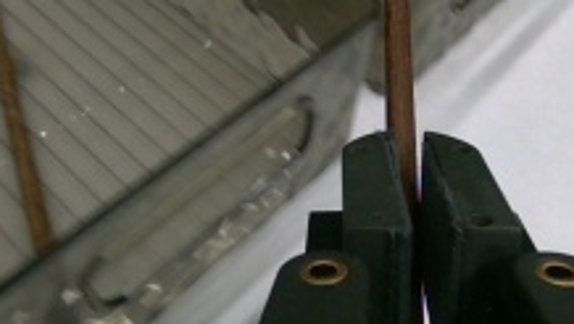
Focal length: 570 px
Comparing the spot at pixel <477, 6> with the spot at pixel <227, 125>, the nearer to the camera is the spot at pixel <227, 125>.
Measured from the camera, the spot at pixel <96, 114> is 0.249 meters away.
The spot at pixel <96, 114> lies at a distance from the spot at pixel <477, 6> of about 0.181 meters.
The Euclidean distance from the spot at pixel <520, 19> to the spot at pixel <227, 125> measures 0.213 meters.
